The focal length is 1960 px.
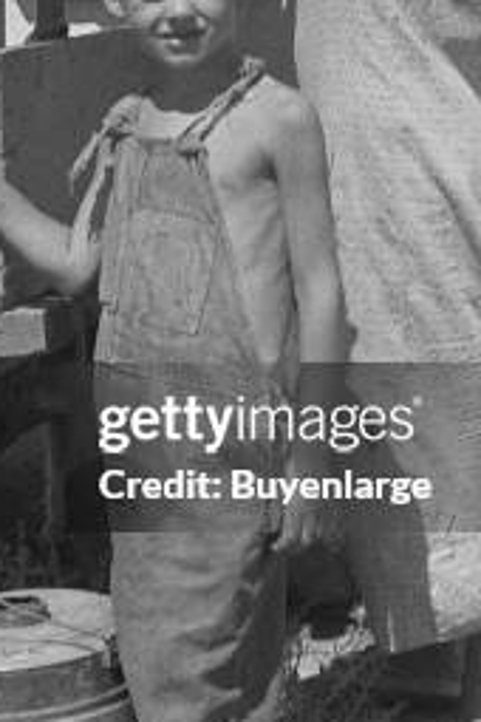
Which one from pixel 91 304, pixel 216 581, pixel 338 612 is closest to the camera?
pixel 216 581

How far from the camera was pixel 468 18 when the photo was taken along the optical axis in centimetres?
285

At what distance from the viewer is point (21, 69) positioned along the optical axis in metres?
2.75

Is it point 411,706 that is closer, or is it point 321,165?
point 321,165

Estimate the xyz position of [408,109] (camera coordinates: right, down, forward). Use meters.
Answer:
(0.24, -0.36, 2.81)

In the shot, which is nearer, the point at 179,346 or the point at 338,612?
the point at 179,346

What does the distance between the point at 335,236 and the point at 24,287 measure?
0.46m

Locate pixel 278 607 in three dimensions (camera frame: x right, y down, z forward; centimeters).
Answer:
(5, 32, 259)

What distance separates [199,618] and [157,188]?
54 centimetres

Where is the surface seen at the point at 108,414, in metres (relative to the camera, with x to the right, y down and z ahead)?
(-0.17, 0.07, 2.56)

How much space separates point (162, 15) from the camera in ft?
8.07

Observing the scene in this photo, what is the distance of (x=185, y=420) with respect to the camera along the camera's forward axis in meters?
2.49

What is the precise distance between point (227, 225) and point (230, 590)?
1.49 ft

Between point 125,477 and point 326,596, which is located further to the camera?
point 326,596

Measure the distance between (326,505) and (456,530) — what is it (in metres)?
0.40

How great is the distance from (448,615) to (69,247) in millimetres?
812

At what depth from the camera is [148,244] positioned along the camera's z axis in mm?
2498

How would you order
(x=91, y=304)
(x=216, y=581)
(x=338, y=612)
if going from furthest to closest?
(x=338, y=612) → (x=91, y=304) → (x=216, y=581)

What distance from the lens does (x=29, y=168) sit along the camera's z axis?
279 cm

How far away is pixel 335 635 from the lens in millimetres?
3711

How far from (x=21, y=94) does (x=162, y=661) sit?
827 mm

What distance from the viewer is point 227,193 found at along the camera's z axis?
2.48 metres

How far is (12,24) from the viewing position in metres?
3.73
